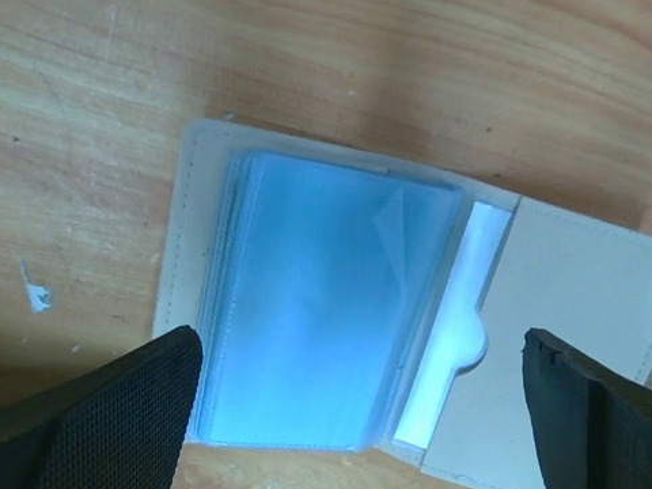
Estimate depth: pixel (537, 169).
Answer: About 18.1 centimetres
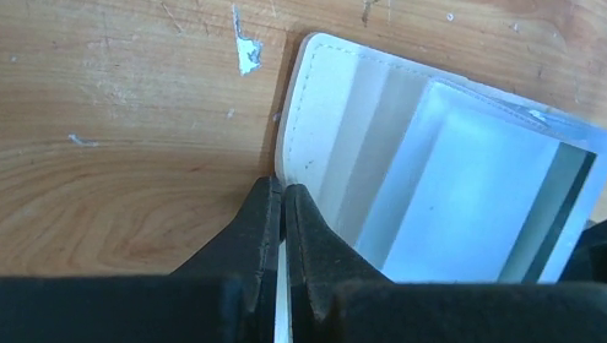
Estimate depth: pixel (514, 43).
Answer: About 20.5 centimetres
